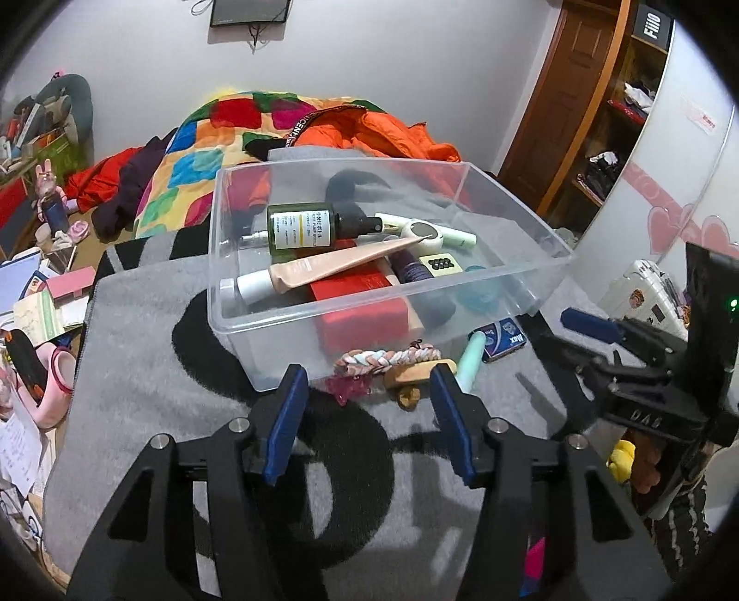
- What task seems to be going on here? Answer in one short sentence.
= Small personal items seem to be being sorted or tidied into a container using grippers.
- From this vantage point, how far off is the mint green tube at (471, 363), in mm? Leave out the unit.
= 166
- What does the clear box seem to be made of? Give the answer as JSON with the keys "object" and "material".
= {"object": "clear box", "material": "plastic"}
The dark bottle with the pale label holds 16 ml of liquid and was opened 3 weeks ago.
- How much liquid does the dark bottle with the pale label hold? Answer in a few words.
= 16 ml
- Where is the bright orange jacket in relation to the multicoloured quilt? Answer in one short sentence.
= The orange jacket is lying on and next to the multicoloured quilt.
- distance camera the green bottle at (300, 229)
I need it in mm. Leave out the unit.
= 202
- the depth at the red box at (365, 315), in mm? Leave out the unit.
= 130
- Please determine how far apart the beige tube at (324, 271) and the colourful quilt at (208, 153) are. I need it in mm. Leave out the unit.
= 580
